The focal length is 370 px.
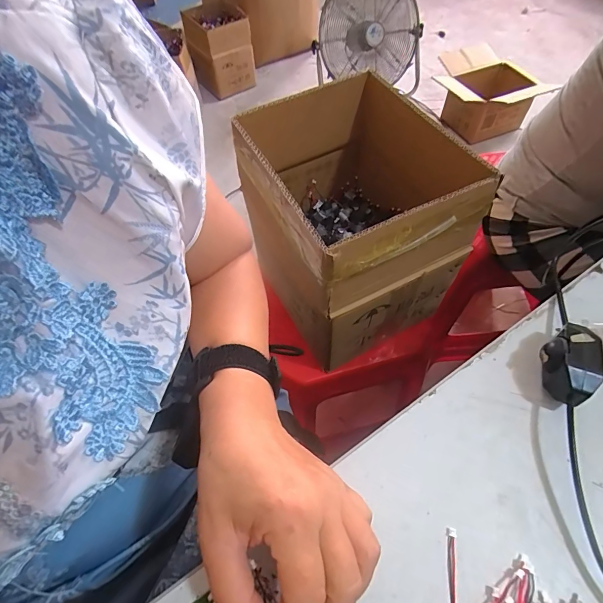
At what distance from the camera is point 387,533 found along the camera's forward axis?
0.232m

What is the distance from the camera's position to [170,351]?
225mm

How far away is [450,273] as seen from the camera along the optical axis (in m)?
0.539

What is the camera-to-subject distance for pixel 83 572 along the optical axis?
325mm

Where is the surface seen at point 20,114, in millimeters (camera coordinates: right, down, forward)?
(-113, -75, 149)

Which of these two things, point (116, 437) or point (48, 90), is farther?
point (116, 437)

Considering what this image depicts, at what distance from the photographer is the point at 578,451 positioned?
0.251 meters

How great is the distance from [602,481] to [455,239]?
0.291 meters

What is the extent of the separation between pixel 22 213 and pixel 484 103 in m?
1.774

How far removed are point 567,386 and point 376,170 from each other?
0.479 metres

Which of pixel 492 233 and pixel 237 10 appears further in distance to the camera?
pixel 237 10

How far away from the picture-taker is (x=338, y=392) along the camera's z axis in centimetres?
64.4

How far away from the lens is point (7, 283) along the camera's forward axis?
0.163m

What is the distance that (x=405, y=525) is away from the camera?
233mm

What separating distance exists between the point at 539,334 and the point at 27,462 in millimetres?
347

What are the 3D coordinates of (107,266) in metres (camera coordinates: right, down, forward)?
(-0.103, -0.019, 0.198)

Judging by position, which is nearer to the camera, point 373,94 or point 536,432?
point 536,432

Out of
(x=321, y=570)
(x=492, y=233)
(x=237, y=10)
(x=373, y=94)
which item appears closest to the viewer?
(x=321, y=570)

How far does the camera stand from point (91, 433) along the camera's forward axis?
203 mm

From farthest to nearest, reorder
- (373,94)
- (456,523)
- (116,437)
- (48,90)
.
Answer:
(373,94) > (456,523) > (116,437) > (48,90)

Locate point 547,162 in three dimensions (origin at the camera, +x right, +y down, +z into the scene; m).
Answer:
(0.358, -0.203, 0.541)

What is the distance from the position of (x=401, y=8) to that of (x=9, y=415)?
206.4 centimetres

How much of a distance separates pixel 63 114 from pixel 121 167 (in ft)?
0.091
